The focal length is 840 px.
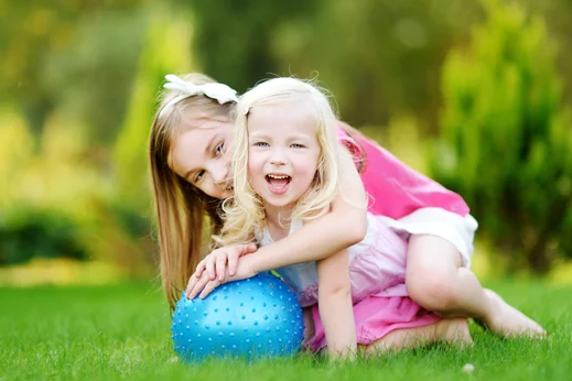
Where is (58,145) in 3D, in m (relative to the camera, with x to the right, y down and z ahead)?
(-4.10, -0.81, 15.08)

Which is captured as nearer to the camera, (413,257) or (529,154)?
(413,257)

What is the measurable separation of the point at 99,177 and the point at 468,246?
8610mm

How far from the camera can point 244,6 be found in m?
23.8

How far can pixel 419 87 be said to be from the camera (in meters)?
23.0

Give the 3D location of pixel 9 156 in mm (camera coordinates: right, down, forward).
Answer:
(-4258, -517, 12848)

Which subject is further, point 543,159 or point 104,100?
point 104,100

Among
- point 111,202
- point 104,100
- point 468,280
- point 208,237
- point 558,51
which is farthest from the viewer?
point 104,100

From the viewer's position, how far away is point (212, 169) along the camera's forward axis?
371 cm

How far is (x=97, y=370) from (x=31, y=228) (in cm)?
827

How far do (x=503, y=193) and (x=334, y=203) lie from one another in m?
5.97

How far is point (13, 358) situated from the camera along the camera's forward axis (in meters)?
3.52

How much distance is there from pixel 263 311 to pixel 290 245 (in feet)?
0.91

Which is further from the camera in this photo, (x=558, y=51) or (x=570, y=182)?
(x=558, y=51)

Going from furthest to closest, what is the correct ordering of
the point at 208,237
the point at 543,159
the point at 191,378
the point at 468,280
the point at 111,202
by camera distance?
1. the point at 111,202
2. the point at 543,159
3. the point at 208,237
4. the point at 468,280
5. the point at 191,378

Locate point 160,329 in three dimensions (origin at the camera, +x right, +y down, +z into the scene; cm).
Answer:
(-71, 79, 471)

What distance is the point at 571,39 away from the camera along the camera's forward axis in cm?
1993

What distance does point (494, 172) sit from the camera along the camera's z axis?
8.88m

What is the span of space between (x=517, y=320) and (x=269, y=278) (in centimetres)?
126

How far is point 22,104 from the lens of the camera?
28.9 meters

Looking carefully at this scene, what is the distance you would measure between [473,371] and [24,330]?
268 cm

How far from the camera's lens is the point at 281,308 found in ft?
10.8

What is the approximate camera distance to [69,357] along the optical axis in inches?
138
